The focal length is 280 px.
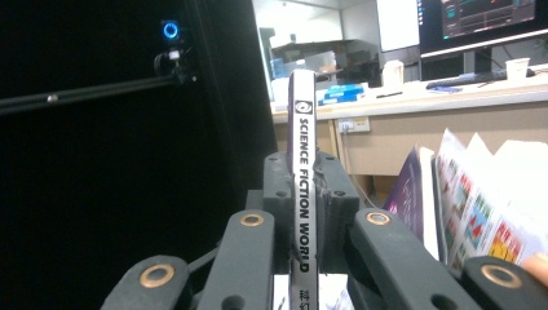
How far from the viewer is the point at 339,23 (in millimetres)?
4804

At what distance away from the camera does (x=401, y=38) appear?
3.483 m

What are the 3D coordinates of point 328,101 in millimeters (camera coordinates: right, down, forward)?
(336, -333, 1692)

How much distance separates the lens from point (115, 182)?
1.096 m

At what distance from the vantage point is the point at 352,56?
490.3 centimetres

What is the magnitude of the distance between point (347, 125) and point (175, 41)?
960 millimetres

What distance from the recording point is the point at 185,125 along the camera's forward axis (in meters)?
1.344

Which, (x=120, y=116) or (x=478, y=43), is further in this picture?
(x=478, y=43)

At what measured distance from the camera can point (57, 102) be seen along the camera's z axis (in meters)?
0.905

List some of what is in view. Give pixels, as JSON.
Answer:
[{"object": "held magazine", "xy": [300, 194]}]

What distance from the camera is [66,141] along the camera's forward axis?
950mm

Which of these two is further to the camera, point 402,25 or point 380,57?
point 380,57

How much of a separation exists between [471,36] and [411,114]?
55.4 centimetres

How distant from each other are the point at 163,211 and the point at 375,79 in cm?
446.5

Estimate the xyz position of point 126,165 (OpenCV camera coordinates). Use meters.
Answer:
(-0.593, 0.038, 1.126)

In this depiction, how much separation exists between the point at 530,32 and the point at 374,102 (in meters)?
0.773

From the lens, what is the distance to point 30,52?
0.867 metres

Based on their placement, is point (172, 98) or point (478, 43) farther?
point (478, 43)
